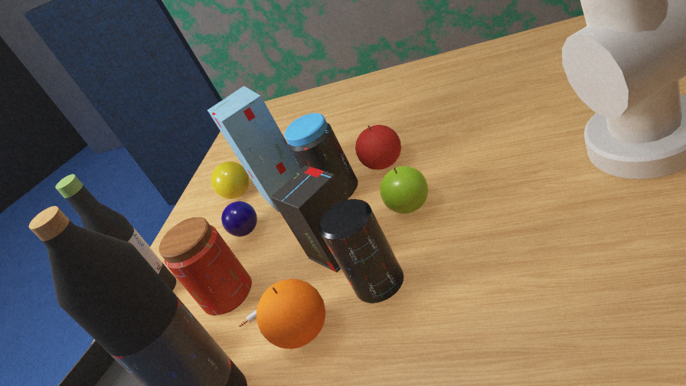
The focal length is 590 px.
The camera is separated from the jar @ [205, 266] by 30.6 in.
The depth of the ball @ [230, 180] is 40.0 in.
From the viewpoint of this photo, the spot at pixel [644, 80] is 24.8 in away.
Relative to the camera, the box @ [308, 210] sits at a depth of 29.4 in.
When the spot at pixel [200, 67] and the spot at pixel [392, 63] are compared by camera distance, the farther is the spot at pixel [200, 67].
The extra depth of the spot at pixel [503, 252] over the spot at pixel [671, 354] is 6.8 in.
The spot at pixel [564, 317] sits 24.1 in from the camera.
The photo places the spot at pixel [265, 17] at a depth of 47.1 in.
